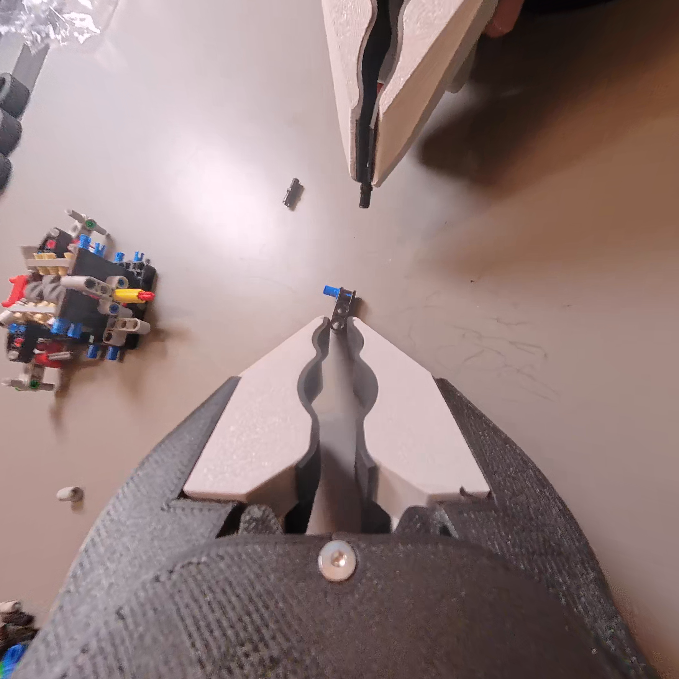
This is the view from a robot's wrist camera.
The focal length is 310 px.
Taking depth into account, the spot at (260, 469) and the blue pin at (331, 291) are 10 centimeters apart.
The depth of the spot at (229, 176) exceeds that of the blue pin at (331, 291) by 5 centimeters.
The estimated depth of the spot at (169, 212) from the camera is 21 centimeters.
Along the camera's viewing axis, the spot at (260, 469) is 7 centimeters out.
